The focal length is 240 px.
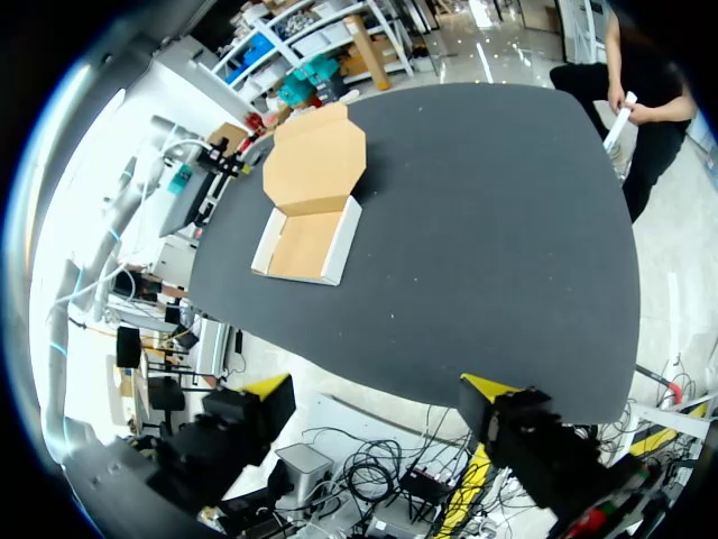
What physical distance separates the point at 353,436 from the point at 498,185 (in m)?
1.09

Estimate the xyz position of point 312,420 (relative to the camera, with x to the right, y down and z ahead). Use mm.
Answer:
(-324, 679, 1044)

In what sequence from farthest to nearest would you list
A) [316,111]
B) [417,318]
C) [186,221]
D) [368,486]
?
1. [186,221]
2. [368,486]
3. [316,111]
4. [417,318]

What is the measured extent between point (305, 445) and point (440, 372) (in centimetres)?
111.4

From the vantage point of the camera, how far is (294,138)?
37.0 centimetres

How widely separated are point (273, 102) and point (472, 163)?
3505 mm

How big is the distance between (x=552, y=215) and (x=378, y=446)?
1034 mm

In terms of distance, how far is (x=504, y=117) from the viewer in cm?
32.5

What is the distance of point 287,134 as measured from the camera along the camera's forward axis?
37.2cm

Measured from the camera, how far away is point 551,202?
0.26 metres

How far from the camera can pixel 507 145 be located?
308 millimetres

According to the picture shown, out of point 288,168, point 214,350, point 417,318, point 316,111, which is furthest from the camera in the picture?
point 214,350

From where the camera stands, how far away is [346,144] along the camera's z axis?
32.9cm

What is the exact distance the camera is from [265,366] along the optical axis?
1.41 m

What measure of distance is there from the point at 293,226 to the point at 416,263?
283 millimetres

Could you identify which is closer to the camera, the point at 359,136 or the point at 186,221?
the point at 359,136

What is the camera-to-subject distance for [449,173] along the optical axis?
341mm

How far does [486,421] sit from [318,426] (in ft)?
3.92

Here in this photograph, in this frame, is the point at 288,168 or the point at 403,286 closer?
the point at 403,286

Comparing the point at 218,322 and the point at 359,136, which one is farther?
the point at 218,322

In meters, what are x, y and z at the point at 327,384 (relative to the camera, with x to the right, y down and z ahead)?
(-0.256, 0.509, 1.156)

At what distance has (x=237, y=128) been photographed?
1059mm

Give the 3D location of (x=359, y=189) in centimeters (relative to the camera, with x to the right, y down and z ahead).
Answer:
(-3.0, -18.5, 41.2)
